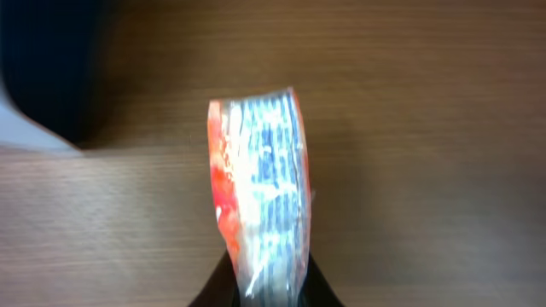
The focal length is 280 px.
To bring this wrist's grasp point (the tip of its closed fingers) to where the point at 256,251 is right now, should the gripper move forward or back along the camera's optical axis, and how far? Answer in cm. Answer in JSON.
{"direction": "back", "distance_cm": 2.6}

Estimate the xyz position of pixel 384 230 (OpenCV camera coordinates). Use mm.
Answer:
(51, 35, 124)

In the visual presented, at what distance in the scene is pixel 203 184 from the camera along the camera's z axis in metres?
0.13

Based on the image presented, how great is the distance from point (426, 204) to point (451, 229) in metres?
0.02

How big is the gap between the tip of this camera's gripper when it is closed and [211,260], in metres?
0.04

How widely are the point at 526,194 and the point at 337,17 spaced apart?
123 millimetres

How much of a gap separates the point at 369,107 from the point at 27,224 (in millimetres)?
169

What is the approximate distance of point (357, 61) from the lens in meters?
0.14

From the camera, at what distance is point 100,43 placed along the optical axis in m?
0.14

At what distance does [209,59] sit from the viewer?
139mm

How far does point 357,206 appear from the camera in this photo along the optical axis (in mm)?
126

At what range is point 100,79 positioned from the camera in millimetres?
138

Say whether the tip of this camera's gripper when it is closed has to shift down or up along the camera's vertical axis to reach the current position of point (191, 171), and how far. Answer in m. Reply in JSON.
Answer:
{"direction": "up", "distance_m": 0.026}

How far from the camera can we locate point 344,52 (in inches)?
5.46

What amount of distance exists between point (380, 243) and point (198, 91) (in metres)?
0.11

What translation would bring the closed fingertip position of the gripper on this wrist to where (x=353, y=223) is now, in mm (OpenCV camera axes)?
(38, -3, 30)

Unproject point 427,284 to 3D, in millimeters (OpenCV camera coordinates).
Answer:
(69, 58, 120)

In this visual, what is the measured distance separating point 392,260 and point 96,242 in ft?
0.44

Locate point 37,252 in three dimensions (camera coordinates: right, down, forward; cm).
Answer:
(-10.5, 4.5, 12.4)

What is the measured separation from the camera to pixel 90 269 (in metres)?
0.12

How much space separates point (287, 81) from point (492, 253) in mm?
121

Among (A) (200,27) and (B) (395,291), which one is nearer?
(B) (395,291)

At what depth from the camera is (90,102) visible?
13.6cm

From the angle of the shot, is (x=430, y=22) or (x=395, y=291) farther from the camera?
(x=430, y=22)

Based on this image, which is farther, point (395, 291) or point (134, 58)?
point (134, 58)
